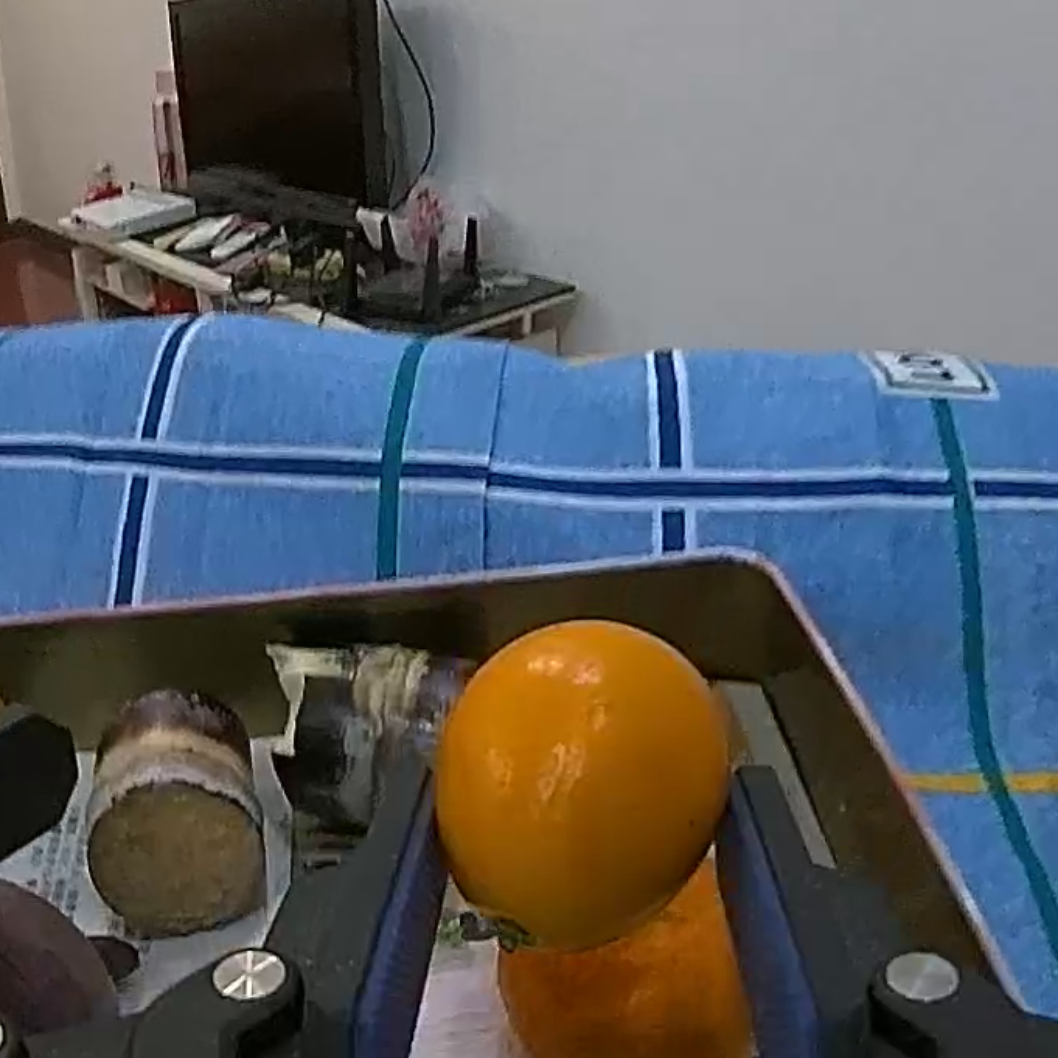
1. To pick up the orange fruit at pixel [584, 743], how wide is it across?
About 3.4 cm.
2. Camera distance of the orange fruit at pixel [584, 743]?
Roughly 10.5 cm from the viewpoint.
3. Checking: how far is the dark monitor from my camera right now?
Its depth is about 164.7 cm.
